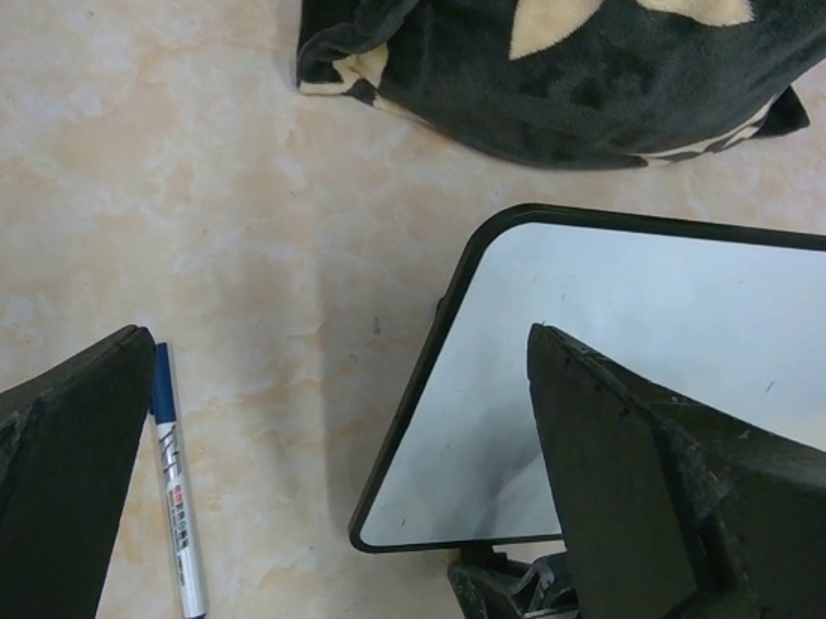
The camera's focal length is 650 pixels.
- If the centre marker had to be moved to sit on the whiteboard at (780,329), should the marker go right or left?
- Right.
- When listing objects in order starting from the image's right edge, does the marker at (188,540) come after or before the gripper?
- After.
